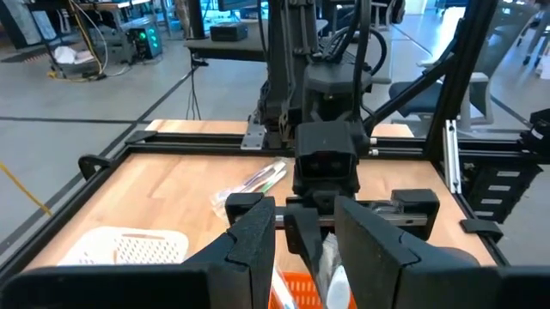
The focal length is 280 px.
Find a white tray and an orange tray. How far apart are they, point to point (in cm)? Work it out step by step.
White tray: at (109, 245), depth ~ 38.5 cm
Orange tray: at (298, 280), depth ~ 34.3 cm
Gap across the image ~ 26.2 cm
Depth gap = 38.5 - 34.3 = 4.2 cm
Distance = sqrt(gap across the image**2 + depth gap**2) = sqrt(26.2**2 + 4.2**2) = 26.5 cm
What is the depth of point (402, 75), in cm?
292.4
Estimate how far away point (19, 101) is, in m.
3.259
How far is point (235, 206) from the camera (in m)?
0.254
